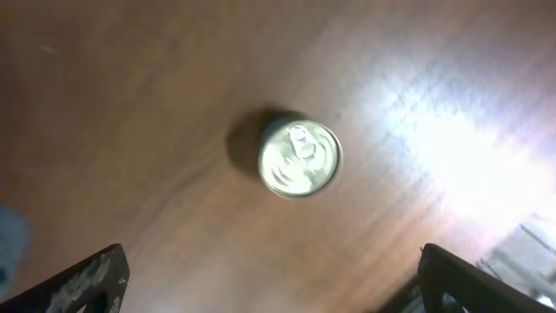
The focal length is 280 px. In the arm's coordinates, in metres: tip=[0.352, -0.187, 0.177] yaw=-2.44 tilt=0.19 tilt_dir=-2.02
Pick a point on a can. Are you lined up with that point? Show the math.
Can: pixel (300, 156)
Going straight down, the gripper lands at: (243, 125)
Gap right in the picture ≈ 0.049 m
Gap up in the picture ≈ -0.023 m
Picture right, in the arm's axes = (cos(yaw), sin(yaw)) = (cos(-2.44), sin(-2.44)) = (-0.764, -0.645)
Picture up, in the arm's axes = (-sin(yaw), cos(yaw)) = (0.645, -0.764)
Move = gap right * picture right + gap up * picture up = 0.049 * (-0.764, -0.645) + (-0.023) * (0.645, -0.764) = (-0.052, -0.014) m
Goal = tip + move = (0.352, -0.187) + (-0.052, -0.014) = (0.300, -0.201) m
Length of the move = sqrt((-0.052)^2 + (-0.014)^2) = 0.054 m
Lined up (within 0.02 m)? 0.054 >= 0.02, so no
